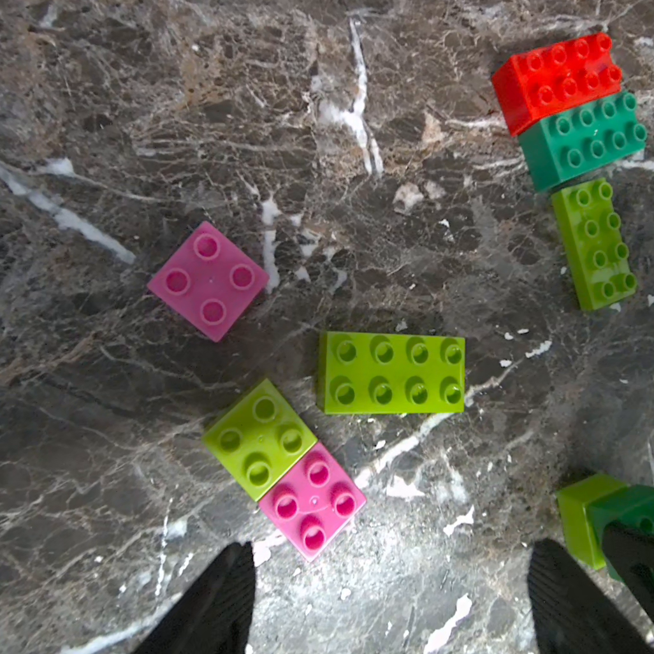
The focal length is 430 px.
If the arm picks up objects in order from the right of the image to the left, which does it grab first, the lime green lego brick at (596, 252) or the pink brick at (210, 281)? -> the lime green lego brick
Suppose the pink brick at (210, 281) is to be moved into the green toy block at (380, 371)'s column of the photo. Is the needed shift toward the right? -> yes
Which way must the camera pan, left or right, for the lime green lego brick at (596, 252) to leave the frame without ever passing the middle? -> left
